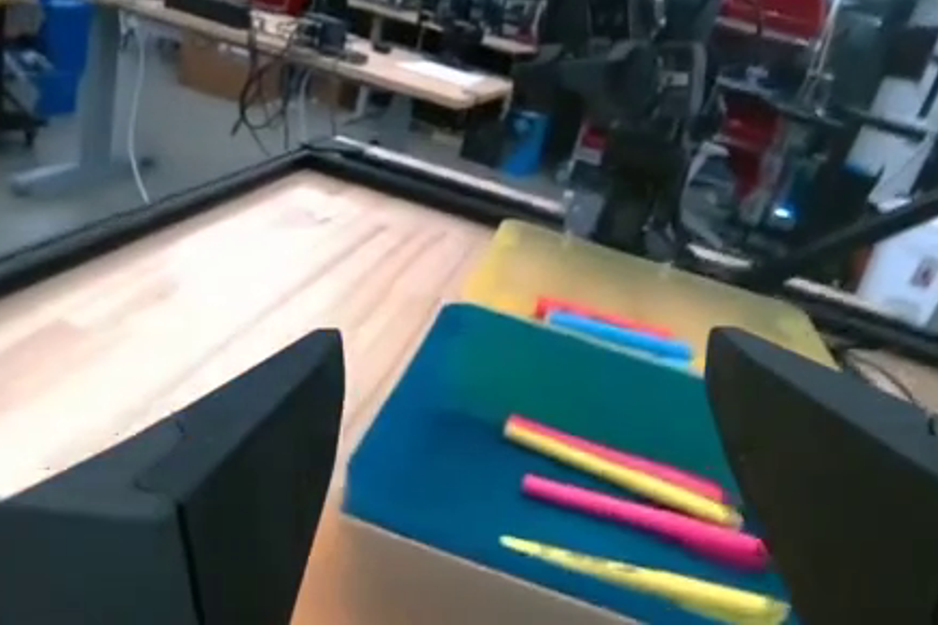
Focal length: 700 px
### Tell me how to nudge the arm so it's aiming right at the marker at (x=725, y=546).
Move 0.123 metres right and 0.217 metres down to align with the marker at (x=725, y=546).

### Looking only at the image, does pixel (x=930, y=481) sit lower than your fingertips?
Yes.

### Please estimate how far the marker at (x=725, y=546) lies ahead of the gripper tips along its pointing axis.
0.191 metres forward.

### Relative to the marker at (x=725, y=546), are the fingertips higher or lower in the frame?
The fingertips are higher in the frame.

